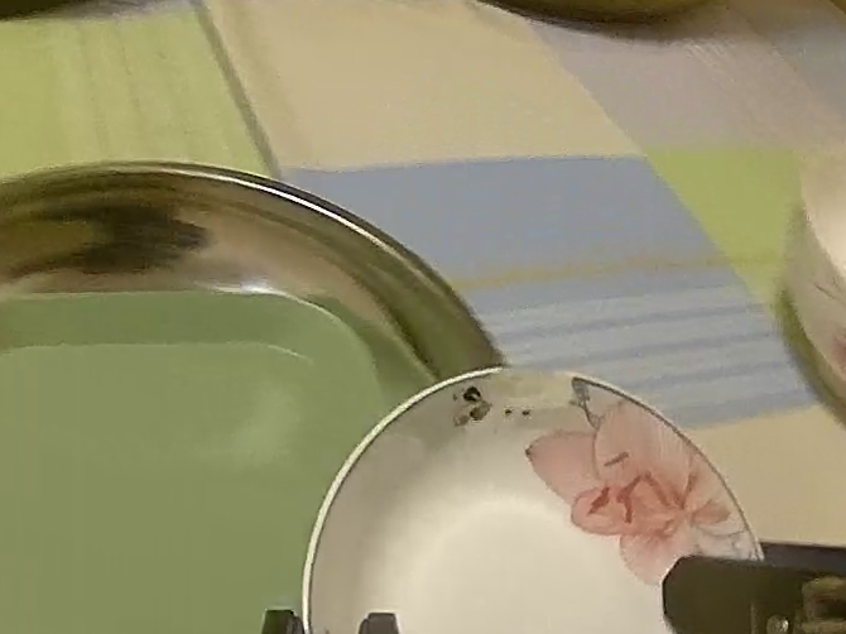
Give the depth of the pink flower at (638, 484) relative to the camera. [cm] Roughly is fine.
Roughly 20cm from the viewpoint.
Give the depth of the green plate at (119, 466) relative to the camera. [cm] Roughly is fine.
Roughly 27cm from the viewpoint.
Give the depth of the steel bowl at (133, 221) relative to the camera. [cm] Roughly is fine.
Roughly 31cm from the viewpoint.
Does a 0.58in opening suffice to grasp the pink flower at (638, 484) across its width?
No.
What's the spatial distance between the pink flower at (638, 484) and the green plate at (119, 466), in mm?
They're about 148mm apart.
